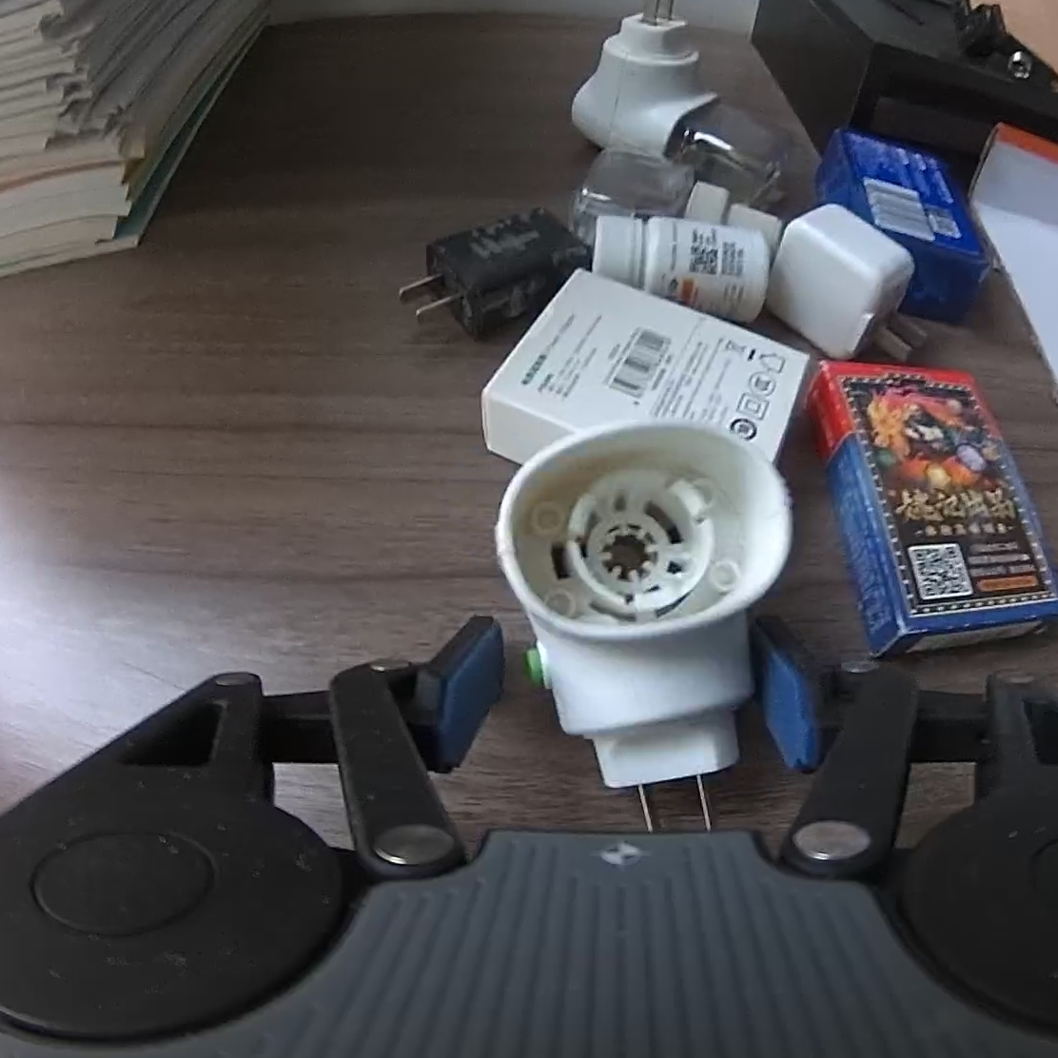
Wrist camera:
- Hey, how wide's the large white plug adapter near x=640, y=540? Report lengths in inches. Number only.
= 1.7
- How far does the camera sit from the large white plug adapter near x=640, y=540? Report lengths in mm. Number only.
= 133
